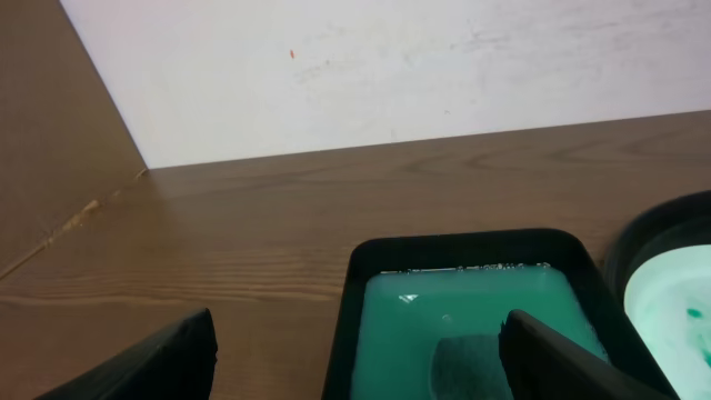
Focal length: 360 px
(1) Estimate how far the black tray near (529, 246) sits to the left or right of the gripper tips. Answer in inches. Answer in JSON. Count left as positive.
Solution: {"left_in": -5.8}
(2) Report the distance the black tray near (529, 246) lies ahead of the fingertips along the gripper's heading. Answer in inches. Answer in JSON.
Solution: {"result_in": 7.5}
